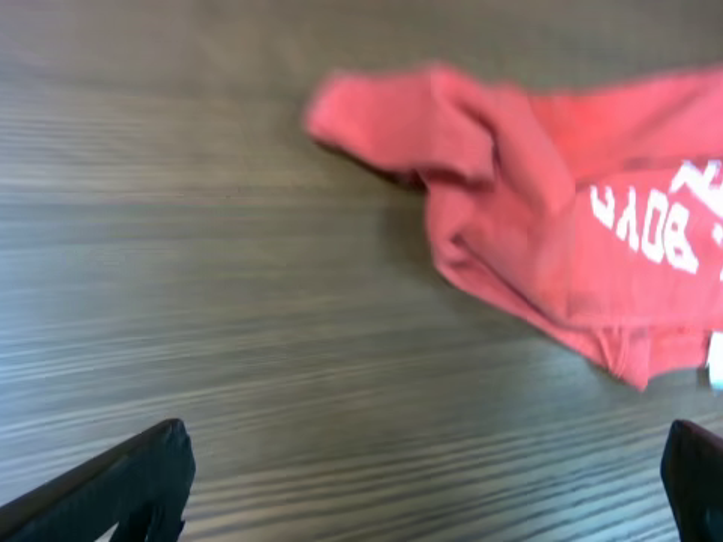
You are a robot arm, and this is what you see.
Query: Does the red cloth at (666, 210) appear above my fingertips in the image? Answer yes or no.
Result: Yes.
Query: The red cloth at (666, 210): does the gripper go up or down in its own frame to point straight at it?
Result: Down.
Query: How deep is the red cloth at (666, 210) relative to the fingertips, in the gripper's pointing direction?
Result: 232 millimetres.
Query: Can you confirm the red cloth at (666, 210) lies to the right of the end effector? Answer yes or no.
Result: yes
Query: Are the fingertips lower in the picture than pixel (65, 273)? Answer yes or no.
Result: Yes.
